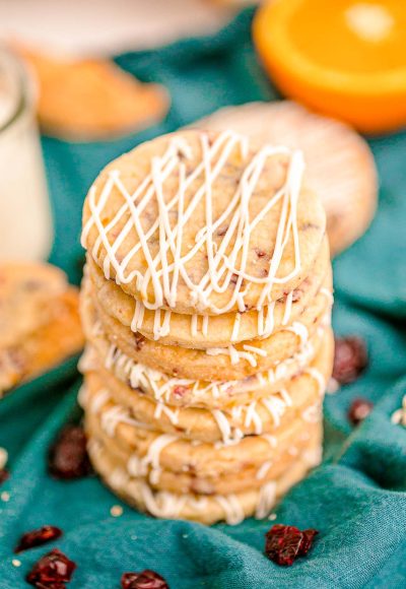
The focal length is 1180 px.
Given the blurred cookie in background seen at column 321, row 155 and the top cookie seen at column 204, row 223, return the one farther from the camera. -> The blurred cookie in background.
From where the camera stands, is the scattered dried cranberry seen at column 287, row 543 or pixel column 390, row 327 closer? -> The scattered dried cranberry seen at column 287, row 543.
Is the shortbread cookie seen at column 211, row 357 at less than 10 centimetres from the camera? -> Nope.
What is the distance between the camera and the stack of cookies? Write numbers in words. -> Twenty-seven centimetres.
Find the distance between pixel column 168, row 424 and the camera. Write numbers in words. -> Twenty-nine centimetres.
If you stretched a string from the shortbread cookie seen at column 211, row 357 straight to pixel column 122, row 231, how long would it be? Write numbers in words. -> Four centimetres.
Depth estimate for pixel column 397, row 319, please. Write numbers in words. -> Thirty-seven centimetres.
